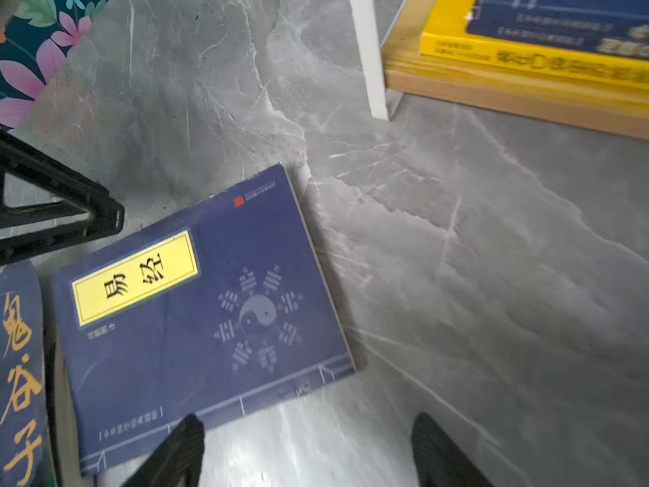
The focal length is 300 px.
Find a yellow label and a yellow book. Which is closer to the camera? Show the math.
Yellow label: at (163, 265), depth ≈ 21.1 cm
Yellow book: at (445, 39), depth ≈ 15.0 cm
Depths: 15.0 < 21.1
Closer: yellow book
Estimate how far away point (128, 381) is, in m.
0.197
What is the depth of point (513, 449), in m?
0.134
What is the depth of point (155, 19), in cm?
32.9
